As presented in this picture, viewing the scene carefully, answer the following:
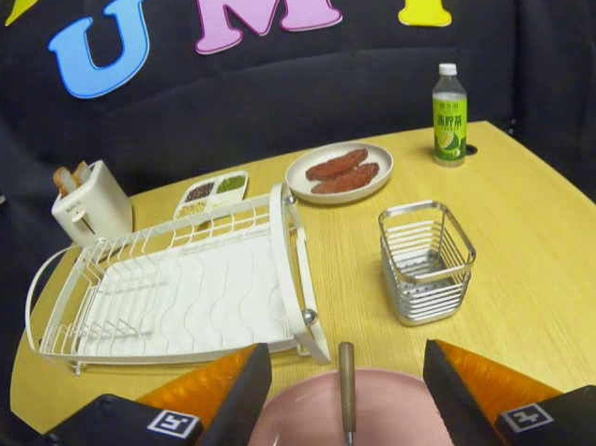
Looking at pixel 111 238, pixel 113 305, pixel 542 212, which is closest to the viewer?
pixel 542 212

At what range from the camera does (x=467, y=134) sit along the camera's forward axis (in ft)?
1.856

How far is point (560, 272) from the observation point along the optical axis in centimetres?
26.2

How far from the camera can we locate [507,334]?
0.772 feet

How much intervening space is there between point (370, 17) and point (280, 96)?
311 millimetres

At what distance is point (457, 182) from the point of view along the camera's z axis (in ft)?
1.468

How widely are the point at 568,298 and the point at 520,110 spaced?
0.809 m

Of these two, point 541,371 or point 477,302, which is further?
point 477,302

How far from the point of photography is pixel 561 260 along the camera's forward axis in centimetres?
27.4

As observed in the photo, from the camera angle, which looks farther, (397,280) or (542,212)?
(542,212)

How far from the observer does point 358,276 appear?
0.355 metres

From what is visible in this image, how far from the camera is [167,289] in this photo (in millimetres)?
428

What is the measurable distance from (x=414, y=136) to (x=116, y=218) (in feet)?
2.167

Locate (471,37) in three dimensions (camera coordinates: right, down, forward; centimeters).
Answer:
(43.1, -58.3, 57.4)

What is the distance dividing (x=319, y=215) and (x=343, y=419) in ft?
1.089

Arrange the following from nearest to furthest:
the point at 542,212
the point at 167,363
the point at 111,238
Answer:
the point at 167,363, the point at 542,212, the point at 111,238

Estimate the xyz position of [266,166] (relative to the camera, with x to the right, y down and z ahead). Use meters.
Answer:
(-0.072, -0.141, 0.657)

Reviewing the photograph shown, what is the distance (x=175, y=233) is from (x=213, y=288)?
0.627 feet

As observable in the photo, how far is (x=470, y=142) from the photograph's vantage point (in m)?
0.538

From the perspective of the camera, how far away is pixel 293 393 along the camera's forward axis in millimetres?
243

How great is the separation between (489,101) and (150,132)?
0.940 meters

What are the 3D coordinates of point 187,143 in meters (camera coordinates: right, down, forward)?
(-0.287, -0.227, 0.723)
